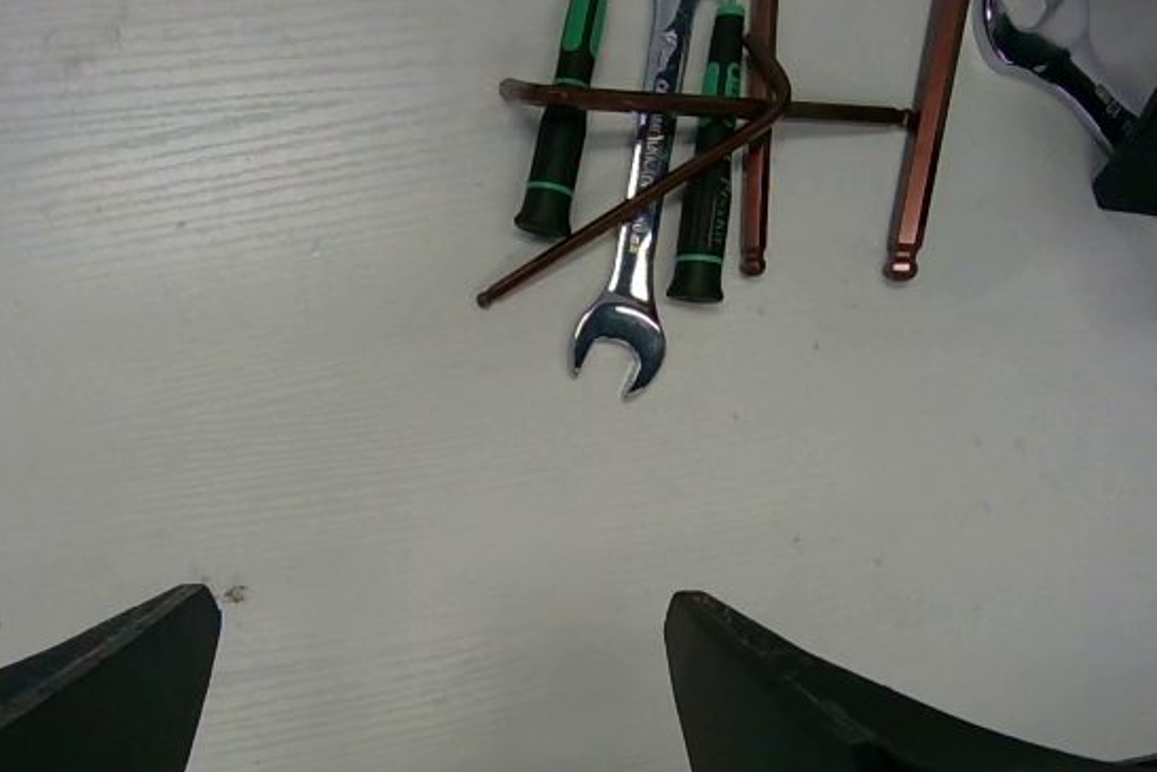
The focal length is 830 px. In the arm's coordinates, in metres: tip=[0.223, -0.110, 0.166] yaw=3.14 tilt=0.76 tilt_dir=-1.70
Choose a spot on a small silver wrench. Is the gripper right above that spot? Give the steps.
Small silver wrench: pixel (635, 256)
Going straight down, the gripper lands at: (408, 502)
Offset right in the picture ≈ 0.079 m
Offset up in the picture ≈ 0.086 m
Picture right, in the arm's axes = (cos(yaw), sin(yaw)) = (cos(3.14), sin(3.14)) = (-1.000, 0.002)
Picture up, in the arm's axes = (-sin(yaw), cos(yaw)) = (-0.002, -1.000)
Move = offset right × picture right + offset up × picture up = 0.079 × (-1.000, 0.002) + 0.086 × (-0.002, -1.000) = (-0.079, -0.086) m
New position = tip + move = (0.223, -0.110) + (-0.079, -0.086) = (0.144, -0.196) m
Length of the move = √((-0.079)² + (-0.086)²) = 0.117 m
Lined up (within 0.02 m)? 0.117 ≥ 0.02, so no
